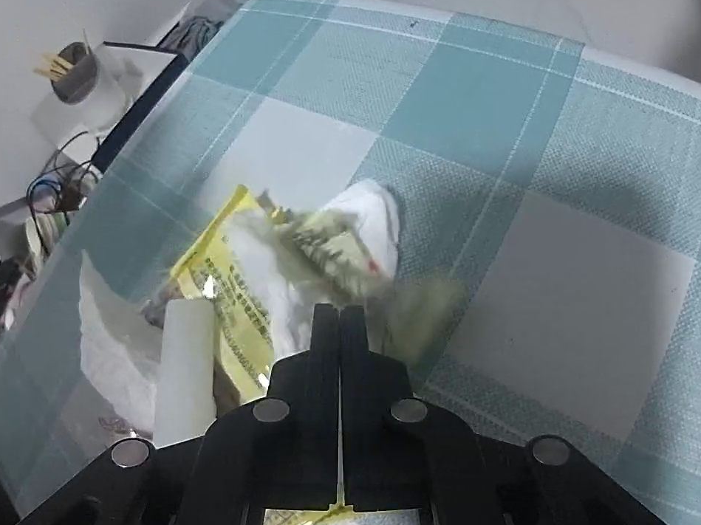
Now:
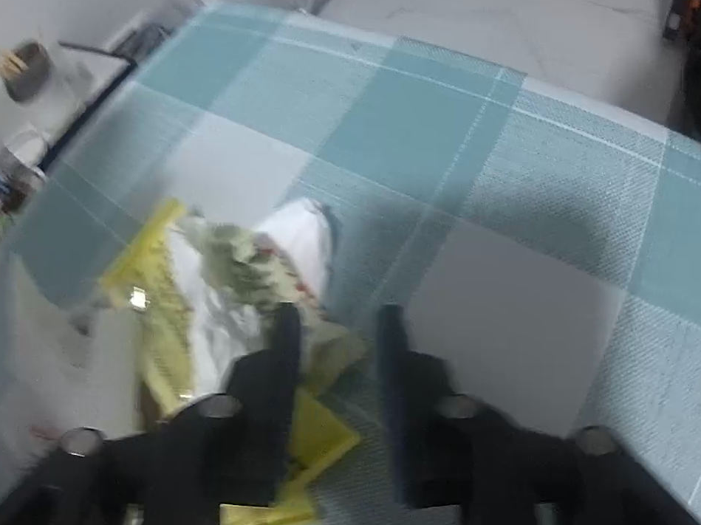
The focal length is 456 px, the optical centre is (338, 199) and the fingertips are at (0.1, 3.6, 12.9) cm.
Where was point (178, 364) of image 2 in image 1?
[255, 349]
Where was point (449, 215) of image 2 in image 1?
[519, 188]
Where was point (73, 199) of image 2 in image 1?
[136, 193]
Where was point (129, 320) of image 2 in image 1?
[202, 308]
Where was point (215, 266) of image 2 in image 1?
[286, 250]
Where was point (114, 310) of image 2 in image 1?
[185, 300]
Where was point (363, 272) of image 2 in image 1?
[436, 249]
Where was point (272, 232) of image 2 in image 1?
[340, 213]
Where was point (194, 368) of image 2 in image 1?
[272, 351]
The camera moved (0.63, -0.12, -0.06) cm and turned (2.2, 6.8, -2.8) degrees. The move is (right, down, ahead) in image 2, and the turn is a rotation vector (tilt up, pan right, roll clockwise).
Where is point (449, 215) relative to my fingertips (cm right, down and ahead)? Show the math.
Match in image 1: (519, 188)
Lens distortion: too large to triangulate
Depth by eye ≈ 17.2 cm
Right of the camera = (x - centre x) × depth / focal length = (449 - 338) × 17.2 / 456 = 4.2 cm
Down from the camera = (y - centre y) × depth / focal length = (215 - 199) × 17.2 / 456 = 0.6 cm
Offset = (right, down, depth) - fingertips = (4.2, 0.6, 17.2) - (0.1, 3.6, 12.9) = (4.1, -3.0, 4.3) cm
Between the fingers? no
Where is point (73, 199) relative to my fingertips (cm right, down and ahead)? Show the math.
Match in image 1: (136, 193)
Lens distortion: too large to triangulate
Depth by eye ≈ 22.5 cm
Right of the camera ≈ -14.9 cm
Down from the camera ≈ 0.0 cm
Offset = (right, down, depth) - fingertips = (-14.9, 0.0, 22.5) - (0.1, 3.6, 12.9) = (-15.0, -3.6, 9.6) cm
Between the fingers? no
